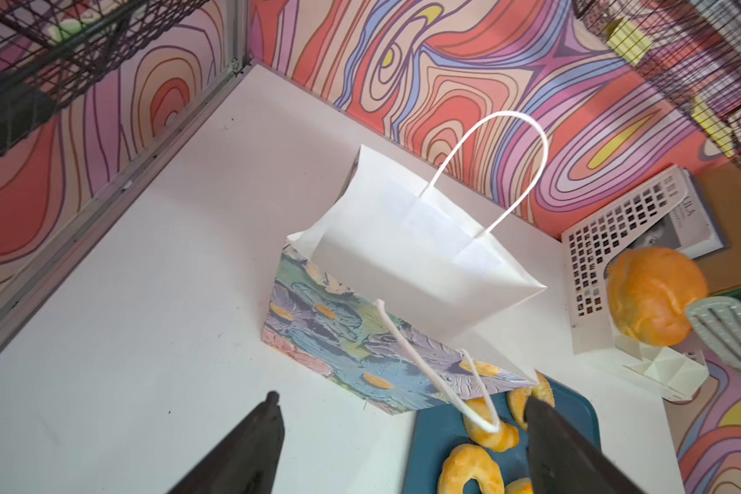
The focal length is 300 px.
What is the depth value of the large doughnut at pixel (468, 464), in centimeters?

41.3 cm

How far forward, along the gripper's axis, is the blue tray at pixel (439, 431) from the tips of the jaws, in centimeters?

22.0 cm

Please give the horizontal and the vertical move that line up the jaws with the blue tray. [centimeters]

5.8 cm right / 33.4 cm down

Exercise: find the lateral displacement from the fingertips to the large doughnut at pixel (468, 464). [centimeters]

9.4 cm right

